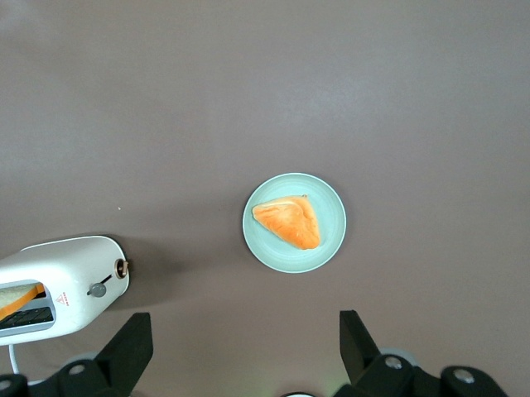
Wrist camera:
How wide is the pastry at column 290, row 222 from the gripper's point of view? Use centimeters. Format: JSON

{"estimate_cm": 9.6}

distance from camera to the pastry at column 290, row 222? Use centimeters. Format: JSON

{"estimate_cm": 59.3}

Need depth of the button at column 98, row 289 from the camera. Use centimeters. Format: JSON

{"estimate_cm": 51.6}

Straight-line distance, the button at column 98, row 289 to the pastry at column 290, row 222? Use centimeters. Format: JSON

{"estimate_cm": 34.3}

